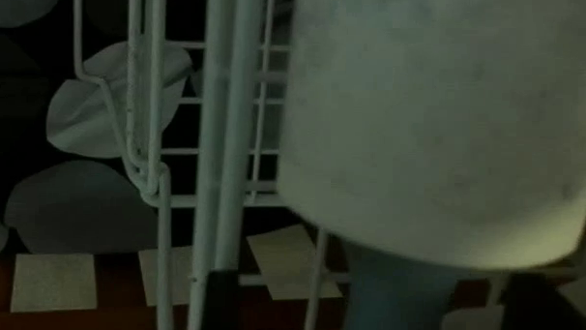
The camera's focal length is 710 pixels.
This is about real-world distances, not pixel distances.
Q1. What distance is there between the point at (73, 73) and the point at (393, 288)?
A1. approximately 40.8 cm

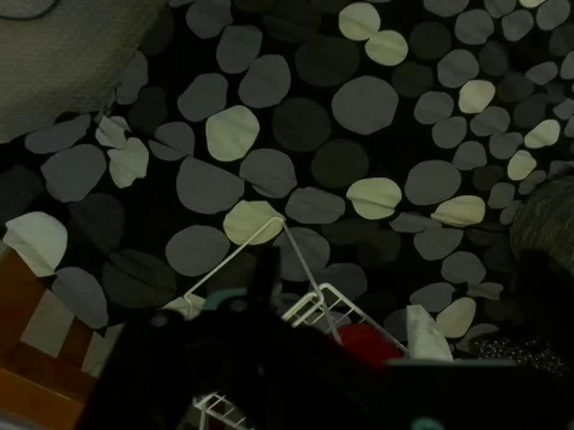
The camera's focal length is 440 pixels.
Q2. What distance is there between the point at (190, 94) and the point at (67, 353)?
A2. approximately 42.7 cm

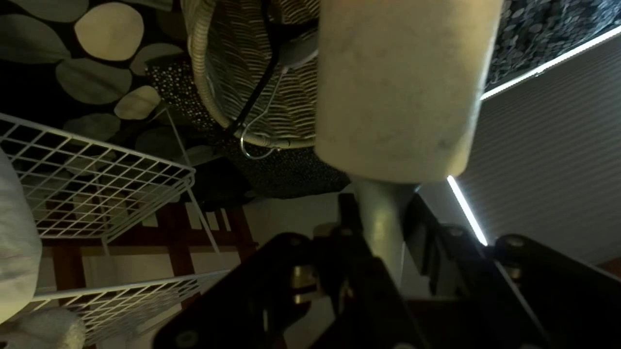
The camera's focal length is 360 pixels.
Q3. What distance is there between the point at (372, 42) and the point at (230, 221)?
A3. approximately 141.5 cm

